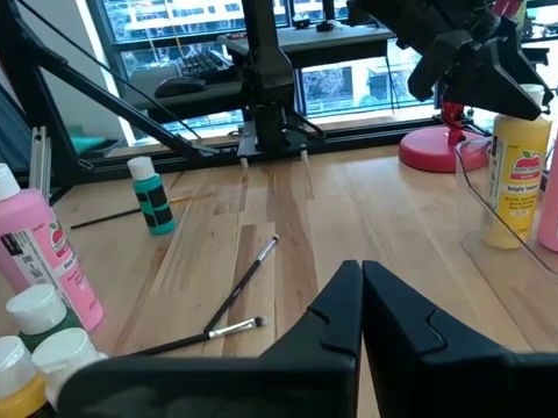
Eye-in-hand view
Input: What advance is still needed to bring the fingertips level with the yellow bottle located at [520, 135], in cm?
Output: 24.5 centimetres
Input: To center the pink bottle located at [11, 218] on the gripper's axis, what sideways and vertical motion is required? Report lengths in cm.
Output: left 25.1 centimetres, down 5.0 centimetres
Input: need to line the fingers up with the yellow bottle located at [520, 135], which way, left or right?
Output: right
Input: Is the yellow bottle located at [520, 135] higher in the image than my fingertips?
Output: yes
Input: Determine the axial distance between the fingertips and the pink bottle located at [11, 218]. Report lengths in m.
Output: 0.165 metres
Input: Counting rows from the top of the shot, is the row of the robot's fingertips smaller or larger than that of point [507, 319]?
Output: smaller
